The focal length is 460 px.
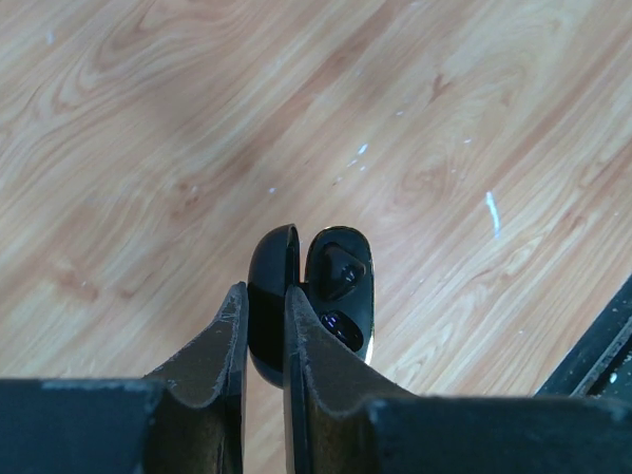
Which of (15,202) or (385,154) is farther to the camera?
(385,154)

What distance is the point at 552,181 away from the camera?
1.163 feet

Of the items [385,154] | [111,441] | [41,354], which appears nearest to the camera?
[111,441]

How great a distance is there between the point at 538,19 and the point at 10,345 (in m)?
0.44

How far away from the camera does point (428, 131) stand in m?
0.34

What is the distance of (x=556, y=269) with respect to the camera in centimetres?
35.0

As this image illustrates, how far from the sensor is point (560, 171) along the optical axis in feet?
1.17

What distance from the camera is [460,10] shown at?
0.35 meters

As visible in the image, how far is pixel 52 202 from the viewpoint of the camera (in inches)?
10.79

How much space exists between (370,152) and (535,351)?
18.6 cm

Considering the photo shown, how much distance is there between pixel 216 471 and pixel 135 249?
0.25 m

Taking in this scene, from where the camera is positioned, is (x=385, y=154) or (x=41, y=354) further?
(x=385, y=154)

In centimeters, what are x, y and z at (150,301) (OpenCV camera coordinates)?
(-10.7, 4.1, 28.4)

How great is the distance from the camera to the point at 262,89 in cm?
31.0

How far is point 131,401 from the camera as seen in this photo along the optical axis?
1.27 inches

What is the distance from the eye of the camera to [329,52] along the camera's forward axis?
1.059ft

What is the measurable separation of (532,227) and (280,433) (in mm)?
232

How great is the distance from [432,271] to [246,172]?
0.15 meters

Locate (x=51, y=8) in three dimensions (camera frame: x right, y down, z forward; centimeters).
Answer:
(-17.3, -14.9, 28.2)

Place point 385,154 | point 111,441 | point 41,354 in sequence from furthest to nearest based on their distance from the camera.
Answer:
point 385,154 → point 41,354 → point 111,441

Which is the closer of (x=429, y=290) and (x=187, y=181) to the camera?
(x=187, y=181)

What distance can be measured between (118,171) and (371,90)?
0.599ft

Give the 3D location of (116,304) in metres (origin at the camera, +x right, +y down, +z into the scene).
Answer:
(-0.127, 0.043, 0.279)
